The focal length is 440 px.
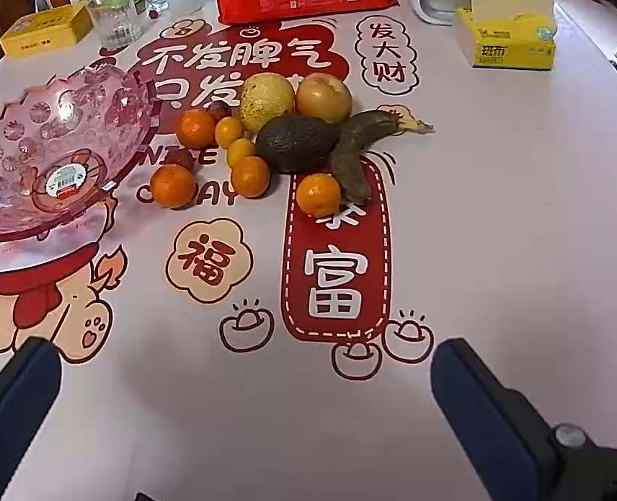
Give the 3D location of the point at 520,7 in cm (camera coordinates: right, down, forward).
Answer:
(32.3, -33.9, 51.9)

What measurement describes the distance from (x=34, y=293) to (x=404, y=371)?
356 millimetres

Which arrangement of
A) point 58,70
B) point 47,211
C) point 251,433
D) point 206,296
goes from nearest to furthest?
point 251,433 < point 206,296 < point 47,211 < point 58,70

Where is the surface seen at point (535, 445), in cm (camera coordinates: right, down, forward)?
(4.8, 4.1, 7.7)

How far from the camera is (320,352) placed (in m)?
0.349

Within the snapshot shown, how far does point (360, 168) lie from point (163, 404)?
0.285 m

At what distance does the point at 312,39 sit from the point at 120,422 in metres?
0.572

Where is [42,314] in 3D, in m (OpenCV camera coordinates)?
(-0.254, 0.068, 0.368)

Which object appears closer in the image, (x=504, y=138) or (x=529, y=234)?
(x=529, y=234)

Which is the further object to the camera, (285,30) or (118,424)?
(285,30)

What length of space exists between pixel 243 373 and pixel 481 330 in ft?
0.660

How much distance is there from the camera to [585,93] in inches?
20.87

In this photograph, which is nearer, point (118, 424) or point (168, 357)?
point (118, 424)

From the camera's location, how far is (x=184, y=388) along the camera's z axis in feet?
1.092

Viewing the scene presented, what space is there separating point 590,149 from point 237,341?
18.68 inches

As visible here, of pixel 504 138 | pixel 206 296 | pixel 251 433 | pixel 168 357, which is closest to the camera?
pixel 251 433

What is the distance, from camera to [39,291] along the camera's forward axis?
0.383 metres

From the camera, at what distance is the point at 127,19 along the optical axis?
623 millimetres

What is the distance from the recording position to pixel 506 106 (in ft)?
1.682

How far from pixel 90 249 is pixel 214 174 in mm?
155

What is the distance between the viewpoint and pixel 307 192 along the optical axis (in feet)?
1.320

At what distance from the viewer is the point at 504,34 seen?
52.0 cm

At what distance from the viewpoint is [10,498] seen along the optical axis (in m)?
0.267
